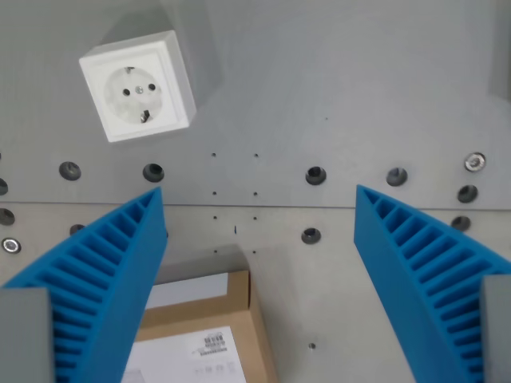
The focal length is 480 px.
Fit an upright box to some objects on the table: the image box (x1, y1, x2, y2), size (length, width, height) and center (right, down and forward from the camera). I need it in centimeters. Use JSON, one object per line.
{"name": "white power socket", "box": [80, 31, 196, 142], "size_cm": [6.3, 6.3, 5.2], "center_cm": [-8.2, -8.0, 35.9]}

